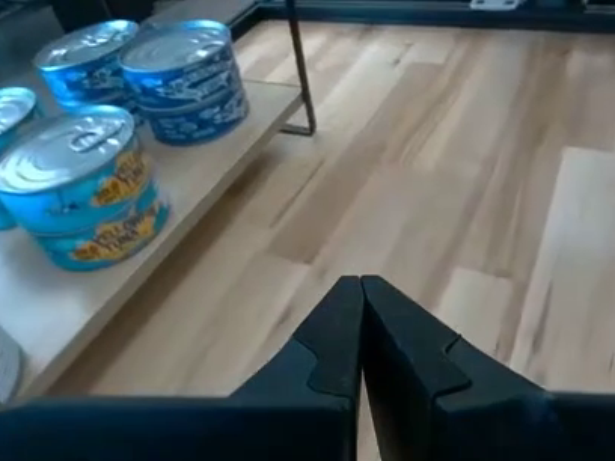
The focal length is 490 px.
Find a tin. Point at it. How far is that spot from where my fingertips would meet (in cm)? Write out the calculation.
Where the fingertips would meet: at (364, 300), depth ≈ 11.0 cm
Tin: at (67, 178), depth ≈ 25.4 cm
Ahead = object depth - fingertip depth = 25.4 - 11.0 = 14.4 cm
Right of the fingertips ≈ -14.2 cm
Down from the fingertips ≈ -3.8 cm
Distance = √(ahead² + right² + down²) = √(14.4² + (-14.2)² + (-3.8)²) = 20.6 cm
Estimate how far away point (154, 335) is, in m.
0.306
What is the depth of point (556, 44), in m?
0.494
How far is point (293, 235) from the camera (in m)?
0.352
